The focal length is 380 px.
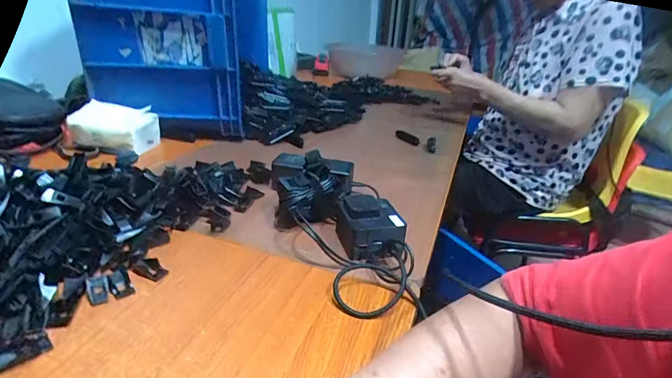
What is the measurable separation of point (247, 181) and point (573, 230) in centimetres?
100.7

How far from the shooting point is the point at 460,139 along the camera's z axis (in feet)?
3.38

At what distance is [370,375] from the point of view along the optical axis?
256 millimetres

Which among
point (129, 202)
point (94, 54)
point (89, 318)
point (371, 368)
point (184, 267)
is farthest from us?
point (94, 54)

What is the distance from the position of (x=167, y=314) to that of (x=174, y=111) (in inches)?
23.27

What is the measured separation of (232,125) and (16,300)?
0.55m

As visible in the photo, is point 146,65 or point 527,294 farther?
point 146,65

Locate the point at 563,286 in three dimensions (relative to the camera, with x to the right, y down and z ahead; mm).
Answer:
(162, 69, 272)

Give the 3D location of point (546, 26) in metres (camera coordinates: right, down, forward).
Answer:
(0.579, -0.448, 1.058)

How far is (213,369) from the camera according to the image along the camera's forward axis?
0.33 metres

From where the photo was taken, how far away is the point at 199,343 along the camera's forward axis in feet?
1.16

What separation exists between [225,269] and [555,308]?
1.099 ft

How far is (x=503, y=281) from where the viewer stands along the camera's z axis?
31.5 cm

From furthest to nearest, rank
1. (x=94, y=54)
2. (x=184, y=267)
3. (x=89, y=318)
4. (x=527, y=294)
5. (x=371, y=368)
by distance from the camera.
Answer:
1. (x=94, y=54)
2. (x=184, y=267)
3. (x=89, y=318)
4. (x=527, y=294)
5. (x=371, y=368)

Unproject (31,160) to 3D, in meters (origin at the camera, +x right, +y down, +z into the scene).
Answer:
(-0.531, -0.050, 0.669)

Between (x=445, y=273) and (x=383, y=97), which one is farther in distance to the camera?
(x=383, y=97)

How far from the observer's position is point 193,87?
32.33 inches

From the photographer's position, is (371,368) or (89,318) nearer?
(371,368)

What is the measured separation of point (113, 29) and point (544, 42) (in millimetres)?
1039

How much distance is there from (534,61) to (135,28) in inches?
38.27

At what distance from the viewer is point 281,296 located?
1.345ft

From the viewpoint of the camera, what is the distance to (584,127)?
3.112 ft

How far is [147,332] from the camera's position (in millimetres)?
362
